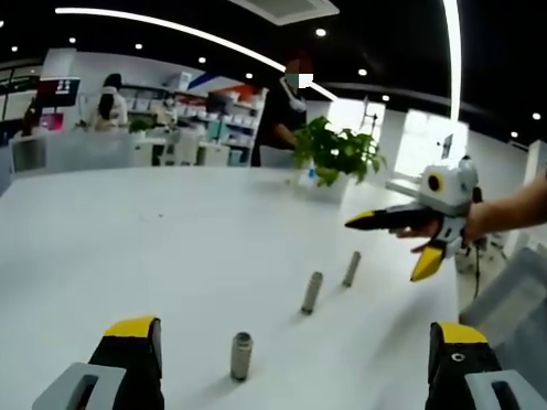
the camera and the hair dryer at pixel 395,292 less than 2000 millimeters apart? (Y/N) no hair dryer in view
